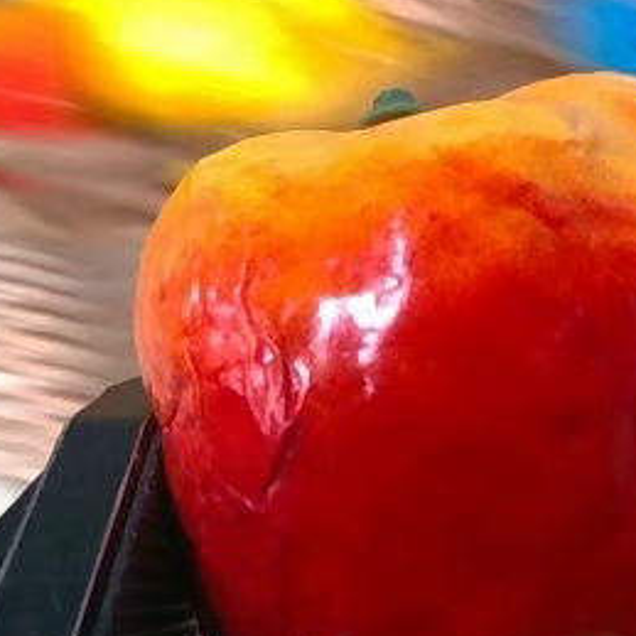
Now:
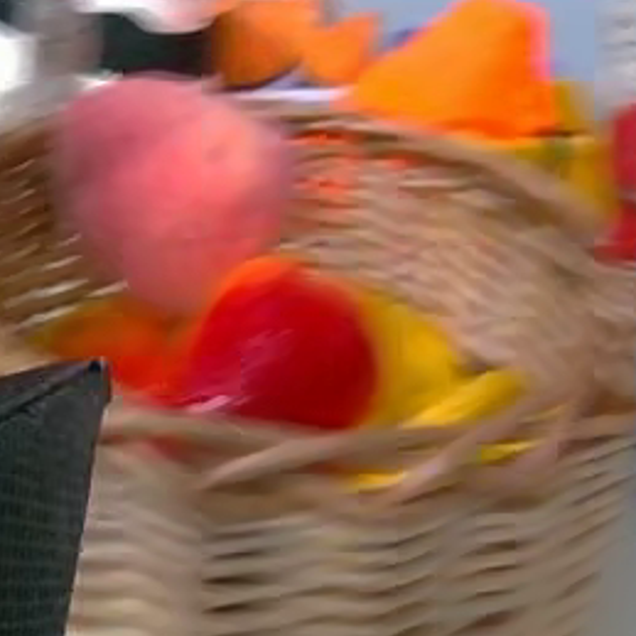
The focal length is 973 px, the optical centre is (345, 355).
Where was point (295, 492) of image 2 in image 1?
hidden
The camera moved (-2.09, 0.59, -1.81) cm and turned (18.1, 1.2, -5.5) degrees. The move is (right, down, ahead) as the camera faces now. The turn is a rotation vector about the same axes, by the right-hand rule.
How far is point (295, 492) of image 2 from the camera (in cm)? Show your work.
In image 1: hidden, so can't triangulate
Depth ≈ 17.3 cm
